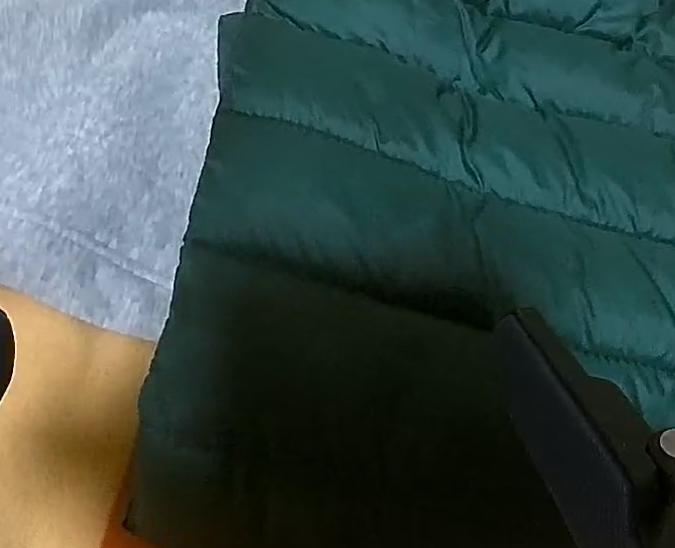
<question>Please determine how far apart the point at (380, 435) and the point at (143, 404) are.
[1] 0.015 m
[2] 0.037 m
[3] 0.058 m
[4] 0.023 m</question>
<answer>3</answer>
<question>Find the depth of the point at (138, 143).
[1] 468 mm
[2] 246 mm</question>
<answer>2</answer>
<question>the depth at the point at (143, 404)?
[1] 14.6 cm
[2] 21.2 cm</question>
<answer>1</answer>
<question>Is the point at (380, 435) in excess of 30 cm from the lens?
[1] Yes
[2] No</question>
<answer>2</answer>
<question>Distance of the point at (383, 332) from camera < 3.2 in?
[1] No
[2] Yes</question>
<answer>1</answer>
